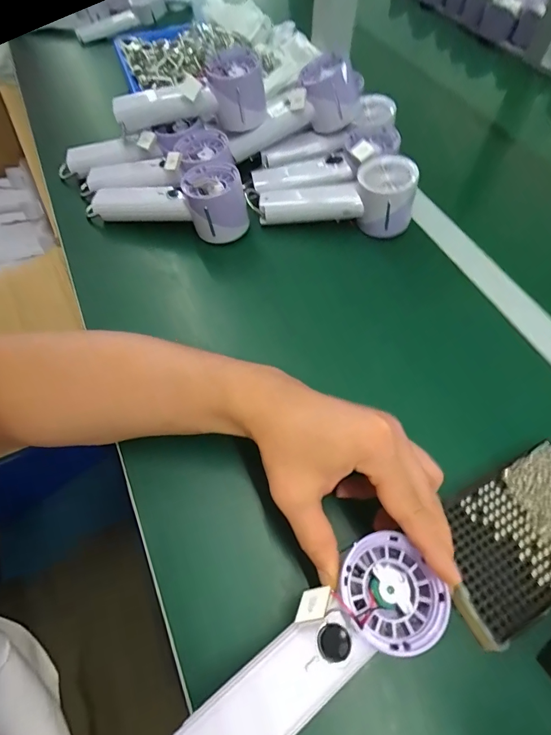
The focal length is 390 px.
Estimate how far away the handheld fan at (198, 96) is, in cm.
44.8
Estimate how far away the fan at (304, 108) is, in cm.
47.8
